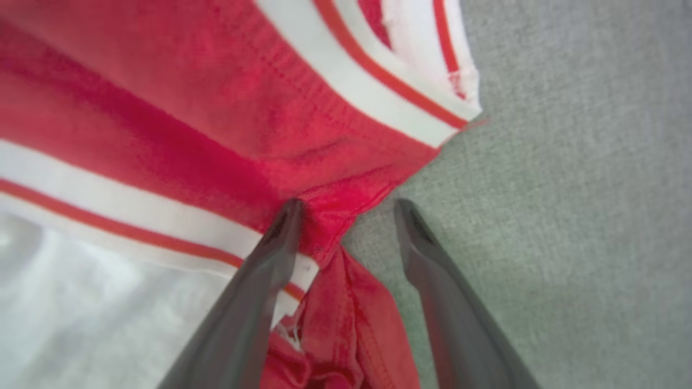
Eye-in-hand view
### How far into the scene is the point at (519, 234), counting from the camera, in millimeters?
86 millimeters

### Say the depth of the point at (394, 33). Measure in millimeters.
78 millimeters

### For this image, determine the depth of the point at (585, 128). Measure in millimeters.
78 millimeters

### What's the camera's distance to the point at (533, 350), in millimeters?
98 millimeters

